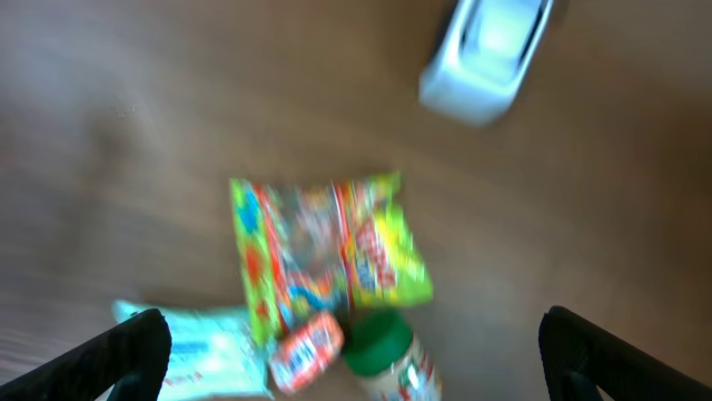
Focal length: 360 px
Prompt: How much distance separates the camera from the spot at (415, 224)? (Unit: cm) No need to be exact. Spell it out.
Response: thirty-nine centimetres

Prompt: From the camera, how far is the spot at (78, 61)? (Unit: cm) No need to be exact. Spell it out.
Response: thirty-two centimetres

Prompt: Say whether the spot at (302, 136) is located less than 89 centimetres from the camera that shot this. Write 1 for yes and 0 for no.
Response: 1

Prompt: From this vantage point, how far off is the spot at (689, 253)? (Unit: cm) No need to be exact. Spell it out.
Response: fifty centimetres

Prompt: What's the camera's distance to the spot at (387, 312)? (Unit: cm) No need to be exact. Spell it out.
Response: thirty-five centimetres

Prompt: Estimate depth: the spot at (465, 244). (Unit: cm) No need to be exact. Spell it out.
Response: forty-one centimetres

Prompt: I want to know how far the spot at (579, 217) is from the camera. (Unit: cm) No need to be exact. Spell it out.
Response: forty-five centimetres

